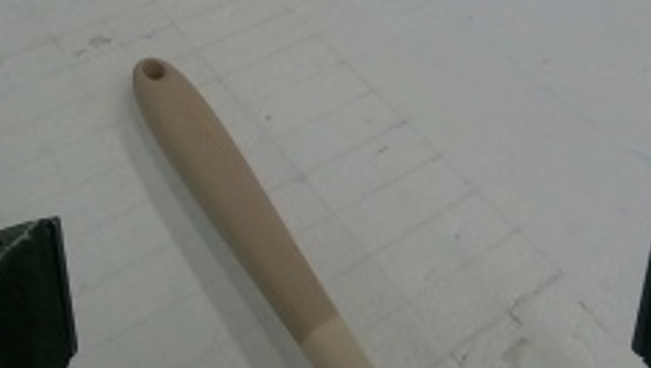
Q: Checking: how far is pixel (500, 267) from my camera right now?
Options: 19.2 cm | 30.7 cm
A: 19.2 cm
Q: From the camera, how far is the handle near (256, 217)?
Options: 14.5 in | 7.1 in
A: 7.1 in
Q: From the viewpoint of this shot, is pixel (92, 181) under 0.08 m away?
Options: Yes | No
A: No
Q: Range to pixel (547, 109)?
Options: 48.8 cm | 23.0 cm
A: 23.0 cm
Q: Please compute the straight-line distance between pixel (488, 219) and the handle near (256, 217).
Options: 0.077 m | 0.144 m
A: 0.077 m
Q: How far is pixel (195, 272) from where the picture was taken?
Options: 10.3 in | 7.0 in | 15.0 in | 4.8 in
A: 7.0 in
